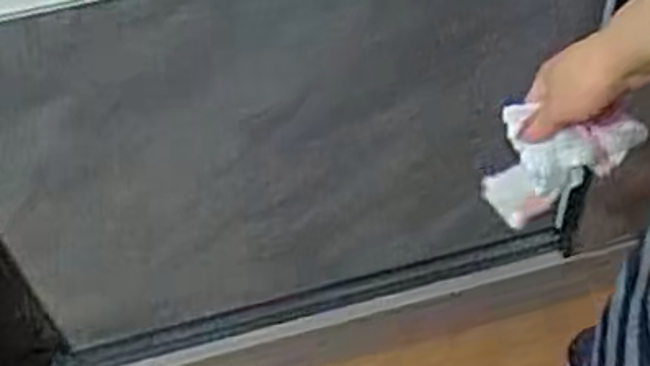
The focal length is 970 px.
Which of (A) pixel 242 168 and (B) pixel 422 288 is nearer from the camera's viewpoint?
(A) pixel 242 168

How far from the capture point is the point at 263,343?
1.342m

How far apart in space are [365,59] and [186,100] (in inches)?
7.50

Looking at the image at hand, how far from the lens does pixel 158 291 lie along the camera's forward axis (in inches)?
49.72

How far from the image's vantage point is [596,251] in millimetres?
1365

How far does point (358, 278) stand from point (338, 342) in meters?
0.098

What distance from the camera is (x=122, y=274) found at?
122.3 cm

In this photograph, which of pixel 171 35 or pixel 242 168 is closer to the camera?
pixel 171 35

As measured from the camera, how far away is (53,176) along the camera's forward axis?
1.060 metres

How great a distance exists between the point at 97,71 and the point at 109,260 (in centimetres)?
34.1

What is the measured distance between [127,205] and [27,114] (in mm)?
201

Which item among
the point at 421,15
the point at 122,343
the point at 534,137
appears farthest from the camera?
the point at 122,343

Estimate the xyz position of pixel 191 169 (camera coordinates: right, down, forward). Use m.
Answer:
(-0.151, -0.015, 1.107)

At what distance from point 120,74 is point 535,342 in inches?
28.66

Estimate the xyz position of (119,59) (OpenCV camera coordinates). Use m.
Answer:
(-0.190, -0.114, 0.912)

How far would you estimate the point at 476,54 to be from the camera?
3.511ft

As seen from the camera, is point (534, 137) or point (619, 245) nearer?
point (534, 137)

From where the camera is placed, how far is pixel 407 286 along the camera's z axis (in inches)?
53.44

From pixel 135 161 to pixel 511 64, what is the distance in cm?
43.6

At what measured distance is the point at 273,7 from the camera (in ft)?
2.925

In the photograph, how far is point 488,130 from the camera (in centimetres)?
118.7

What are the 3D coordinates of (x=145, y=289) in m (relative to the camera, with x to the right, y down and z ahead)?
(-0.228, 0.136, 1.252)

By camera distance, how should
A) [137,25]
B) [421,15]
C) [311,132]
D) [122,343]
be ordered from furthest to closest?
[122,343]
[311,132]
[421,15]
[137,25]
